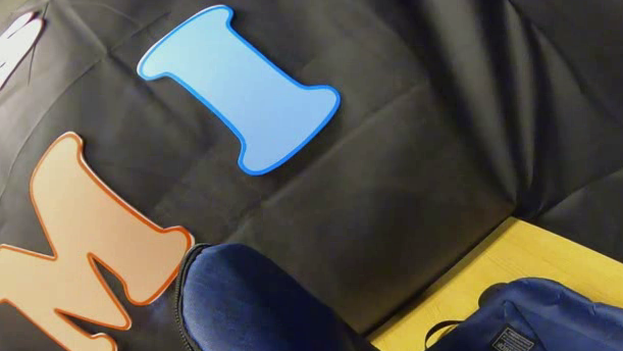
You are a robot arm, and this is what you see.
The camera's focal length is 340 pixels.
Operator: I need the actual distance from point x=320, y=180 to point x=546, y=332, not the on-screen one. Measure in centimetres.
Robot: around 30.9cm
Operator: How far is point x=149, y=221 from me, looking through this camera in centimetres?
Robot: around 38.3cm
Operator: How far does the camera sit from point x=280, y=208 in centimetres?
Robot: around 39.6cm
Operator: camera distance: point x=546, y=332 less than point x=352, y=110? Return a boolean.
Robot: true
